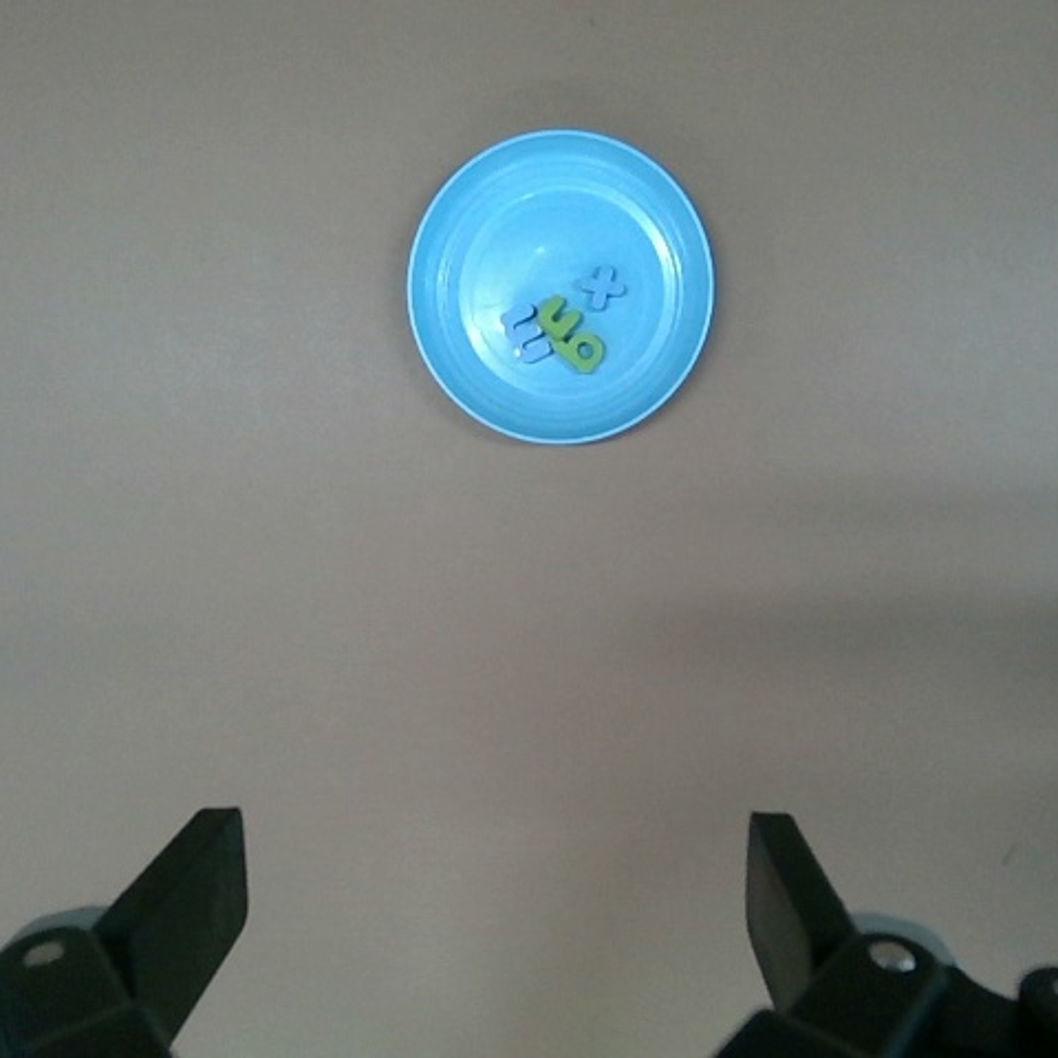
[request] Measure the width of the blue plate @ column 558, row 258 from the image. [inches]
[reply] 7.8 in
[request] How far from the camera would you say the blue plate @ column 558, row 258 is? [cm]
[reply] 57.1 cm
